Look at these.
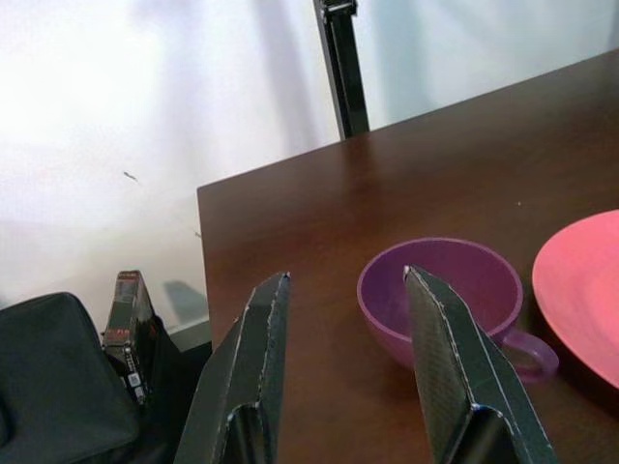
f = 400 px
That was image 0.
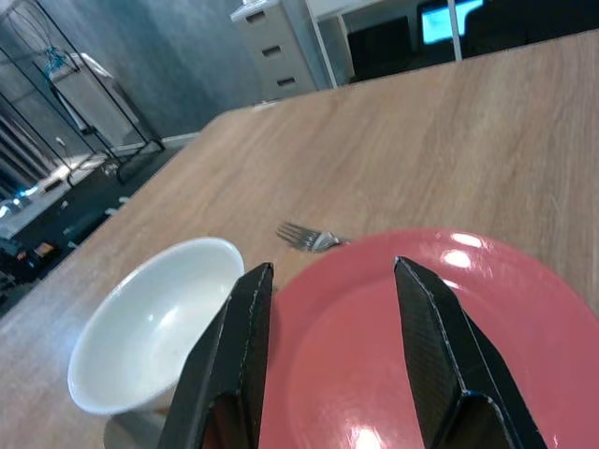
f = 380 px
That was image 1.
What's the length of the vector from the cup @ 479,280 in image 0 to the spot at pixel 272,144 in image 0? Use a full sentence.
The straight-line distance between the cup @ 479,280 in image 0 and the spot at pixel 272,144 in image 0 is 69.3 centimetres.
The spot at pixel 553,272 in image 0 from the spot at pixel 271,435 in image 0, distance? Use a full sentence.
The estimated distance from the spot at pixel 271,435 in image 0 to the spot at pixel 553,272 in image 0 is 28.9 centimetres.
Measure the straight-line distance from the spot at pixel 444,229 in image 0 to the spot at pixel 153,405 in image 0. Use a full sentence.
Between the spot at pixel 444,229 in image 0 and the spot at pixel 153,405 in image 0, the distance is 68.2 centimetres.
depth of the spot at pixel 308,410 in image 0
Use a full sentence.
The distance between the lens and the spot at pixel 308,410 in image 0 is 24.5 centimetres.
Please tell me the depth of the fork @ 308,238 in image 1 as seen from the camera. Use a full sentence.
Along the camera's viewing axis, the fork @ 308,238 in image 1 is 35.2 centimetres out.
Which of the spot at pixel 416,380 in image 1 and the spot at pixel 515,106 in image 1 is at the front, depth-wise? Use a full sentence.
Depth-wise, of the spot at pixel 416,380 in image 1 and the spot at pixel 515,106 in image 1, the nearer is the spot at pixel 416,380 in image 1.
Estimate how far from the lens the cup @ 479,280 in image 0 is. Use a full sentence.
Along the camera's viewing axis, the cup @ 479,280 in image 0 is 27.2 centimetres out.
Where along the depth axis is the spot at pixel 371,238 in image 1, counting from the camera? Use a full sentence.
From where the picture was taken, the spot at pixel 371,238 in image 1 is about 28.8 centimetres away.
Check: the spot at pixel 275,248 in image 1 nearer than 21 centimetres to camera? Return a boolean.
False
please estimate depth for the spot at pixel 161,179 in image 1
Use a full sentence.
The spot at pixel 161,179 in image 1 lies at roughly 65.3 centimetres from the camera.
